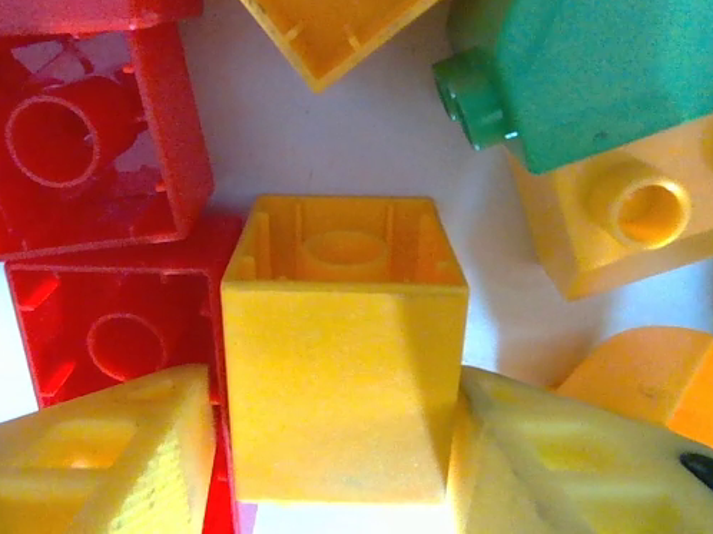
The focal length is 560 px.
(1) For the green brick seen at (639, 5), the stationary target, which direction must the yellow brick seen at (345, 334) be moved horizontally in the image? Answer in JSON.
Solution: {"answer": "right"}
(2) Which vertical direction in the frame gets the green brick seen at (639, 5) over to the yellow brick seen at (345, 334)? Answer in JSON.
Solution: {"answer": "down"}
